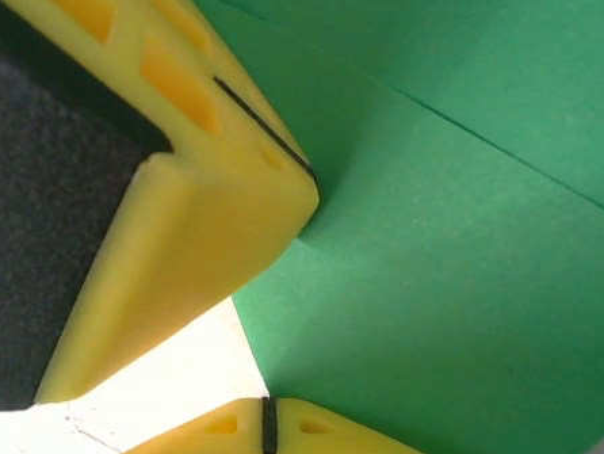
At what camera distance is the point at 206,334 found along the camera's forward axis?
99mm

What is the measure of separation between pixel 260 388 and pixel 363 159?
1.87 inches

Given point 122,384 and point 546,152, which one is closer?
point 546,152

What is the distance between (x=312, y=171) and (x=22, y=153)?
0.147 ft

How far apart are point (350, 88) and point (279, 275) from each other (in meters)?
0.030

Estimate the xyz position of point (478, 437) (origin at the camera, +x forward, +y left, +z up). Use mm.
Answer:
(73, -24, -28)

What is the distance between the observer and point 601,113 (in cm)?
5.6

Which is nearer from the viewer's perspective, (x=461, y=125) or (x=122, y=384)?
(x=461, y=125)

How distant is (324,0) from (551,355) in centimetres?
5.2

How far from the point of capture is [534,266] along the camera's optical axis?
0.063 meters

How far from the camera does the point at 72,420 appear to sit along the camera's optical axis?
0.137 meters

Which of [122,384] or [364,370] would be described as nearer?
[364,370]

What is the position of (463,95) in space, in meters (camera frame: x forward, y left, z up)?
(0.063, -0.019, 0.015)

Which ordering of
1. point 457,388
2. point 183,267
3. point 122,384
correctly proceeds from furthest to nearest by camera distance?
point 122,384 > point 457,388 > point 183,267

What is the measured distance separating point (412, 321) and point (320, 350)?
0.017 metres

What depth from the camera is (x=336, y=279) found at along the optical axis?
0.254 feet

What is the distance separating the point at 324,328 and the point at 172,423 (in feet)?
0.169

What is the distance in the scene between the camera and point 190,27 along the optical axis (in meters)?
0.070

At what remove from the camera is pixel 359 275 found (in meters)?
0.075

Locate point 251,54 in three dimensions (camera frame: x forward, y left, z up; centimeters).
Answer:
(7.7, 0.7, 2.5)

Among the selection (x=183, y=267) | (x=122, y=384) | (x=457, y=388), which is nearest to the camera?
(x=183, y=267)

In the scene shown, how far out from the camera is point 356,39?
0.069 meters

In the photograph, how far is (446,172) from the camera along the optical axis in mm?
66
